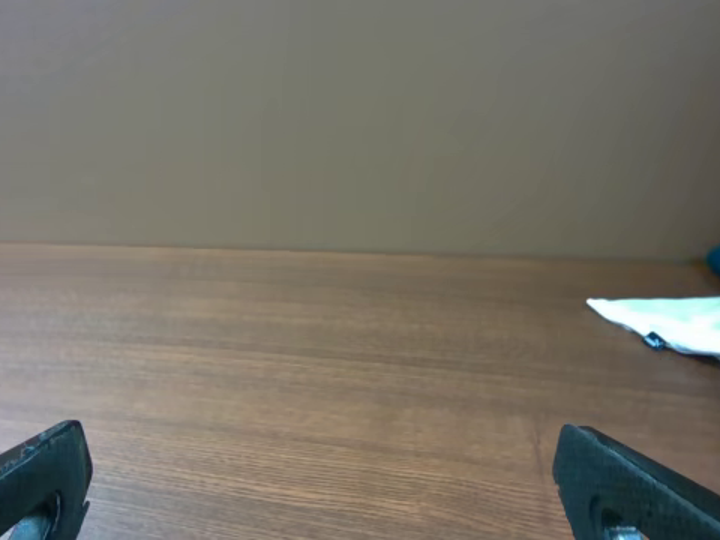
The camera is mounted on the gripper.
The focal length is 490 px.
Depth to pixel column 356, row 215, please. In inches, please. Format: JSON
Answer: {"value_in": 24.2}
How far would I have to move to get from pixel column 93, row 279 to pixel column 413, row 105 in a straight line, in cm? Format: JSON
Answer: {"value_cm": 43.7}
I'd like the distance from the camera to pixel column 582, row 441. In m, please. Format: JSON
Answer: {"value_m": 0.090}
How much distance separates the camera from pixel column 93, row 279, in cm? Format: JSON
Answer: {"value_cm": 58.4}
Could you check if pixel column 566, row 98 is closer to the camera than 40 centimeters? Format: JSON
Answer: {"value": false}
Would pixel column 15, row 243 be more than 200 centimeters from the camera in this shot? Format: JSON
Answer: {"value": false}
